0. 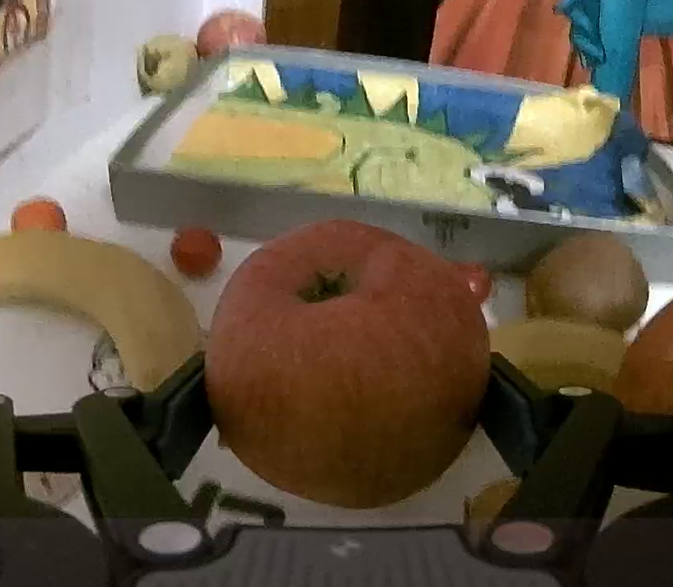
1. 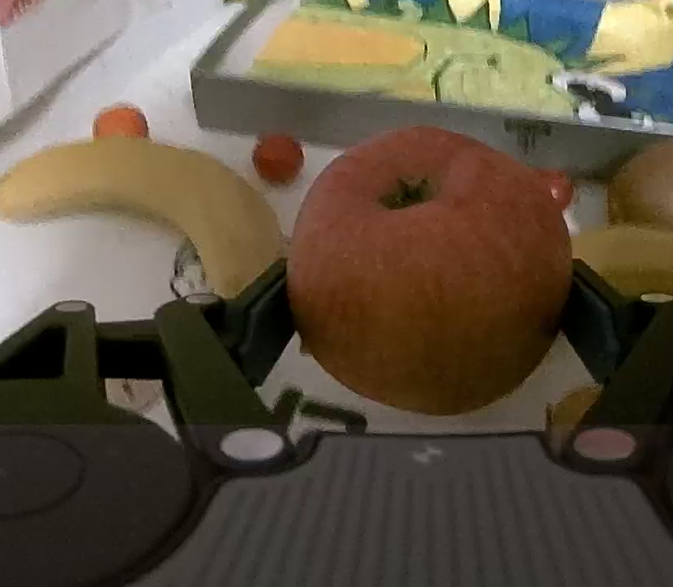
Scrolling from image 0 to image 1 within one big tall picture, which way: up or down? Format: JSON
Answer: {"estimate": "down"}
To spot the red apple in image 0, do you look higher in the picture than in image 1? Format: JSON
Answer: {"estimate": "no"}
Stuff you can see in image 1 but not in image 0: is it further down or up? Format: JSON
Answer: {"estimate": "down"}
